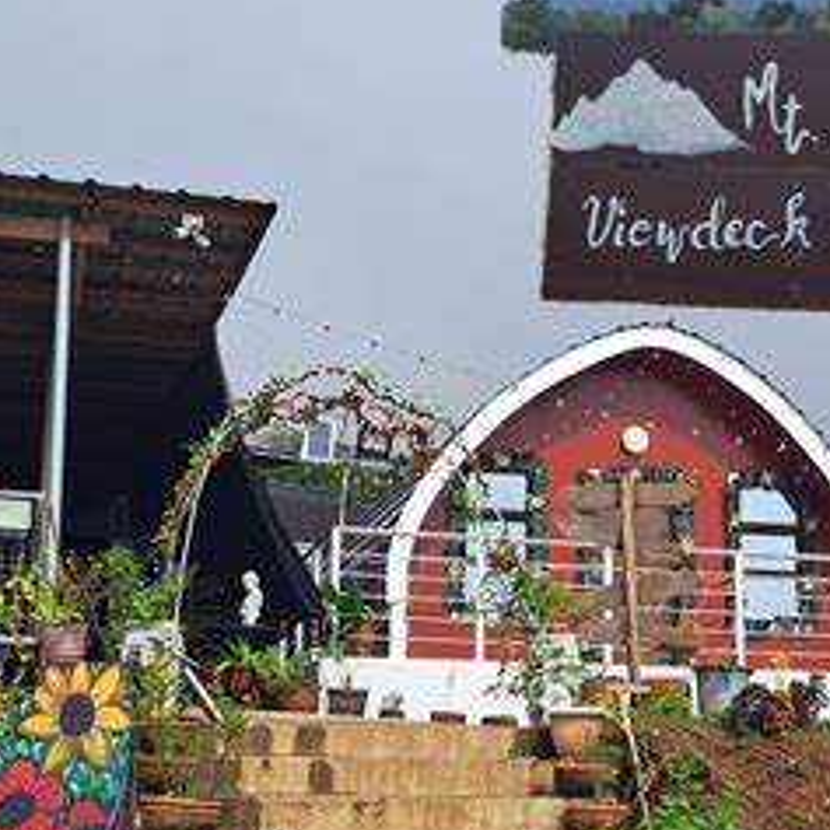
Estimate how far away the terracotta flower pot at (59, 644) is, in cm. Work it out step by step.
Endpoints: (36, 642), (87, 642)
True size ≈ 25.0 cm
Size in the image = 87 - 36 = 51 px
Focal length ≈ 1810 px
Depth = focal length · true size / size in the image = 1810 · 25.0 / 51 = 887.3 cm
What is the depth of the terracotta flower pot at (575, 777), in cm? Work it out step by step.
Endpoints: (553, 779), (603, 779)
True size ≈ 26.7 cm
Size in the image = 603 - 553 = 50 px
Depth = focal length · true size / size in the image = 1810 · 26.7 / 50 = 966.5 cm
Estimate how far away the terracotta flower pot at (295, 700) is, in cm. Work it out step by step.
Endpoints: (272, 697), (319, 697)
True size ≈ 27.9 cm
Size in the image = 319 - 272 = 47 px
Depth = focal length · true size / size in the image = 1810 · 27.9 / 47 = 1074.4 cm
